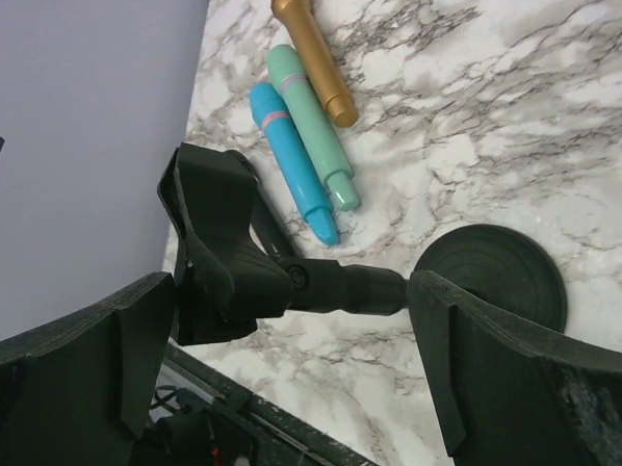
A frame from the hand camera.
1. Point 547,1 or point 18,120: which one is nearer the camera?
point 547,1
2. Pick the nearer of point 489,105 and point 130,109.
point 489,105
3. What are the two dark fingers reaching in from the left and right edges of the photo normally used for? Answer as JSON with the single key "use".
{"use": "gripping objects"}
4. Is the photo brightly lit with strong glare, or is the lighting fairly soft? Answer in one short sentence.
The lighting is fairly soft, without strong glare.
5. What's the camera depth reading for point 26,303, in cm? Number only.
62.1
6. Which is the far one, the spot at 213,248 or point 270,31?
point 270,31
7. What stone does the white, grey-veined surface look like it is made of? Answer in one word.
Marble
